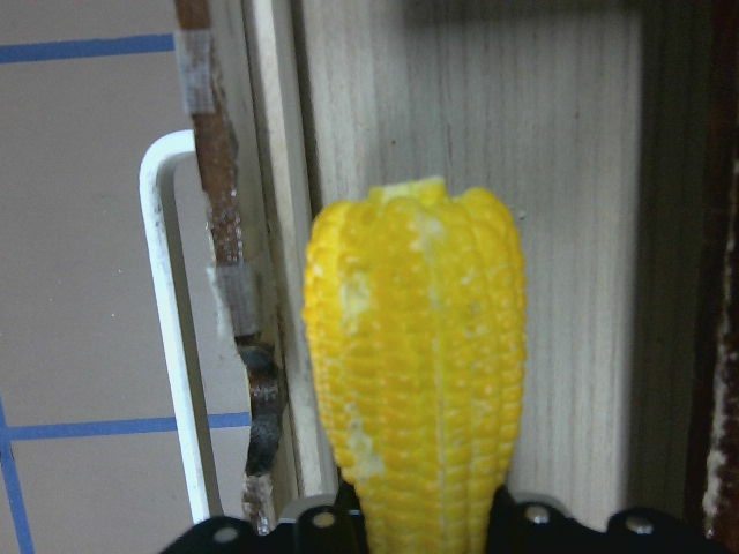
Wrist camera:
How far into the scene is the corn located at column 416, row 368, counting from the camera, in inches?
~4.4 in

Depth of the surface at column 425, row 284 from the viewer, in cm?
~10.8 cm

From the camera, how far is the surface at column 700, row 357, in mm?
~149 mm

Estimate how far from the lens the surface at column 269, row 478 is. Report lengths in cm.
~17.1 cm

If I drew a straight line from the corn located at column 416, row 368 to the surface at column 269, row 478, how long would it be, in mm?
~87 mm

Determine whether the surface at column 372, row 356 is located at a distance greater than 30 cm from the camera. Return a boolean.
false

